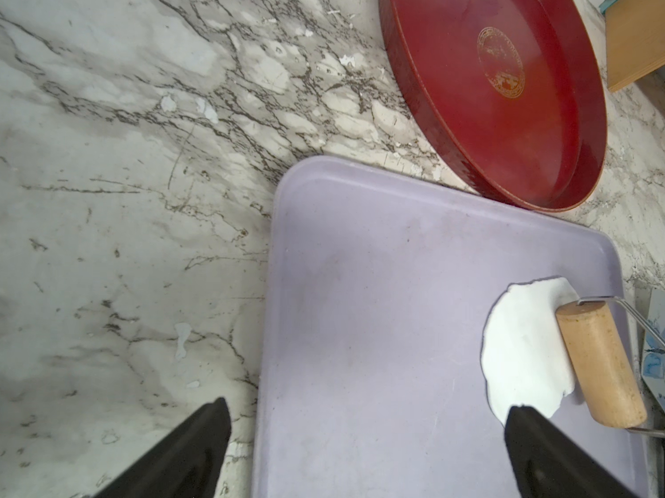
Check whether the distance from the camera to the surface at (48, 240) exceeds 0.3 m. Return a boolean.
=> False
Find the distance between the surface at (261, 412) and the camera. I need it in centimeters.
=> 15.2 cm, roughly.
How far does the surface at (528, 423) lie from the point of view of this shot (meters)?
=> 0.078 m, roughly.
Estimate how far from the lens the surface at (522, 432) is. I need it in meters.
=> I'd say 0.079 m.
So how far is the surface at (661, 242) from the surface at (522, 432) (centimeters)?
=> I'd say 52.7 cm.
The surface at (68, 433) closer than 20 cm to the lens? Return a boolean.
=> True
